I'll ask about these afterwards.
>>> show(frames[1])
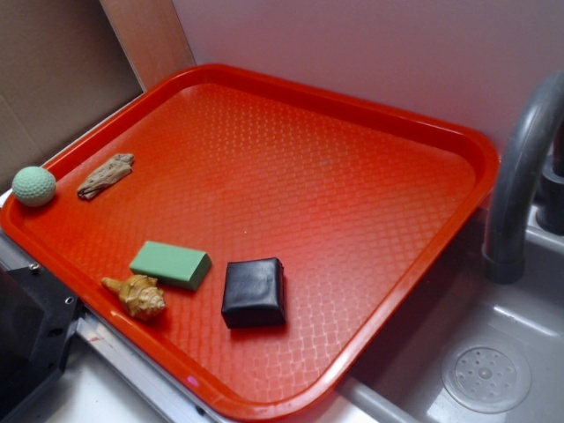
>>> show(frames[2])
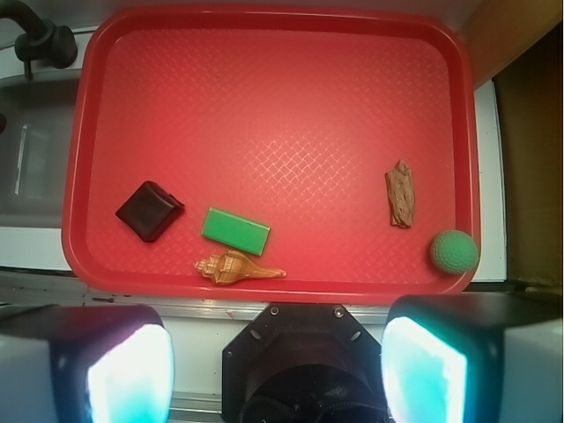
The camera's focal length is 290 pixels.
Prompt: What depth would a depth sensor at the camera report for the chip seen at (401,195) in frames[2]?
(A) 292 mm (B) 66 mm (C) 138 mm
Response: A

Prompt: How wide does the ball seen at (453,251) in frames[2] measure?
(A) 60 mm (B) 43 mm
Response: B

